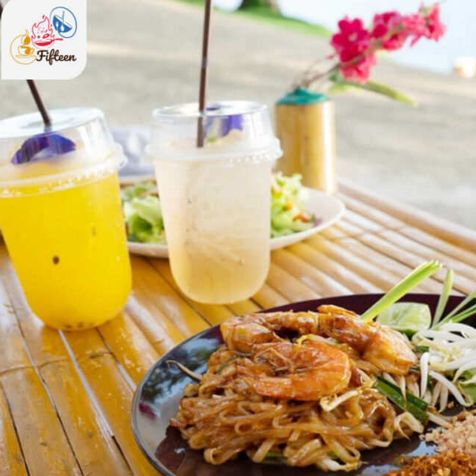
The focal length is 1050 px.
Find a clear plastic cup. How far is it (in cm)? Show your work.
Pixel: (59, 213)
Edge pixels: (32, 114), (91, 327)
Size in the image = sqrt((91 - 32)**2 + (327 - 114)**2) = 221 px
Physical size ~ 14.4 cm
Depth = focal length * physical size / size in the image = 1050 * 14.4 / 221 = 68.4 cm
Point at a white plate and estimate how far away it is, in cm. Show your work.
Pixel: (313, 206)
Edge pixels: (130, 251), (344, 209)
Size in the image = sqrt((344 - 130)**2 + (251 - 209)**2) = 218 px
Physical size ~ 19.4 cm
Depth = focal length * physical size / size in the image = 1050 * 19.4 / 218 = 93.4 cm
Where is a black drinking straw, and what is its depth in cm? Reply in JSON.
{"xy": [205, 64], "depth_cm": 68.5}
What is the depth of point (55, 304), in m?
0.714
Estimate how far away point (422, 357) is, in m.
0.621
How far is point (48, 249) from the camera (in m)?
0.690
